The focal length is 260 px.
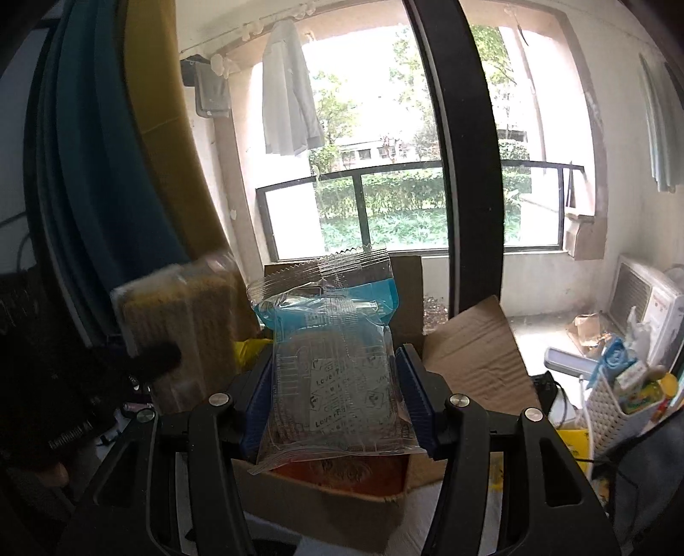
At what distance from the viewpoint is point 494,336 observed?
9.15 inches

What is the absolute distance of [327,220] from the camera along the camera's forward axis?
6.189 feet

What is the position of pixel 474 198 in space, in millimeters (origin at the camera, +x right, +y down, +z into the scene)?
(169, -101, 285)

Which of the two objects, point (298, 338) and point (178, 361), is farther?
point (178, 361)

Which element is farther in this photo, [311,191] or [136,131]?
[311,191]

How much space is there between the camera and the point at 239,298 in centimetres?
40.6

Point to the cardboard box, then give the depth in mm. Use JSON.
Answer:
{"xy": [325, 501], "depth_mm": 165}

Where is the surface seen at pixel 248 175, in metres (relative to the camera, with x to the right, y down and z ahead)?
(-0.676, -0.778, 1.778)

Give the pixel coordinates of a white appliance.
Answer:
(646, 300)

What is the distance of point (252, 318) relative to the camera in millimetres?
430

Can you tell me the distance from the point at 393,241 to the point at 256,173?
115.9 cm

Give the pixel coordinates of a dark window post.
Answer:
(466,171)

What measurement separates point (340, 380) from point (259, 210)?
2027 millimetres

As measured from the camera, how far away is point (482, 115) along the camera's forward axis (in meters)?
0.238

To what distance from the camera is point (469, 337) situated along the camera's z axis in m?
0.265

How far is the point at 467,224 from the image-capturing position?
0.988ft

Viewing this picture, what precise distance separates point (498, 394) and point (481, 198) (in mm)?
228

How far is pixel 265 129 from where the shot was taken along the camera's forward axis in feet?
3.655

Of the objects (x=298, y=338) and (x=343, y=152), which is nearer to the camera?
(x=298, y=338)

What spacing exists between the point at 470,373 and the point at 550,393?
147 millimetres
